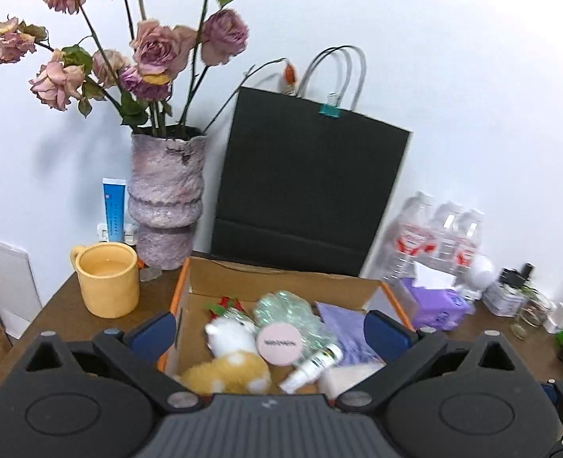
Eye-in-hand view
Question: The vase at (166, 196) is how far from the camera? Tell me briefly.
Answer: Roughly 42 centimetres.

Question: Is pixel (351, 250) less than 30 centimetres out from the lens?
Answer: nope

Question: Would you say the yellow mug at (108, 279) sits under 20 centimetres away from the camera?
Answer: nope

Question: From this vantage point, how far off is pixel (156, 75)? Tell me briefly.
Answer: It's roughly 27 centimetres from the lens.

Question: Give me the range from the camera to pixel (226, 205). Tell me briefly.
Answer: Somewhere near 43 centimetres.

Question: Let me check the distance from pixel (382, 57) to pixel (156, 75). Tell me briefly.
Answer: Looks like 38 centimetres.

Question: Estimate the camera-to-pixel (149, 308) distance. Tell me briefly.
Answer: The camera is 41 centimetres from pixel (149, 308).

